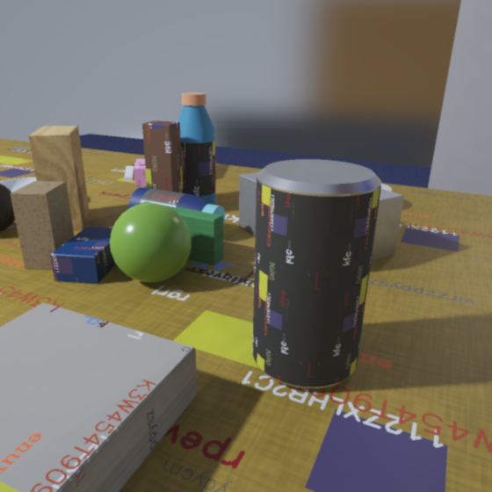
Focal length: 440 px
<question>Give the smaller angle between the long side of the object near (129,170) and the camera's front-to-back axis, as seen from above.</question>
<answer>12°</answer>
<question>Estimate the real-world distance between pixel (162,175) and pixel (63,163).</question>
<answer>10.8 centimetres</answer>
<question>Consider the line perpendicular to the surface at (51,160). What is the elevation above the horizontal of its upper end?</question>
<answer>0°</answer>
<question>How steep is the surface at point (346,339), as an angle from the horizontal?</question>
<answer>90°</answer>
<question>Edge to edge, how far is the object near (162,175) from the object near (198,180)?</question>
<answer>1.8 centimetres</answer>
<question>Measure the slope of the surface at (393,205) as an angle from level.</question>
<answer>90°</answer>
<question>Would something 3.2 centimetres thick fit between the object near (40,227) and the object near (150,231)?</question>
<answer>Yes</answer>
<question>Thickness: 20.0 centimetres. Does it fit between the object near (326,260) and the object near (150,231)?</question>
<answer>No</answer>
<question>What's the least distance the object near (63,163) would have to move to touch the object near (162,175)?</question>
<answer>7.3 centimetres</answer>
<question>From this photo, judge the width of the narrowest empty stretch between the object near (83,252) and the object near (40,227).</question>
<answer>0.8 centimetres</answer>
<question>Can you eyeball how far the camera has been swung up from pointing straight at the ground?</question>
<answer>67°</answer>
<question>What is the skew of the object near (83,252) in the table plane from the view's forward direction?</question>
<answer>6°</answer>
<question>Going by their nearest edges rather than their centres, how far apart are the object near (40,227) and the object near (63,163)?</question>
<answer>5.5 centimetres</answer>
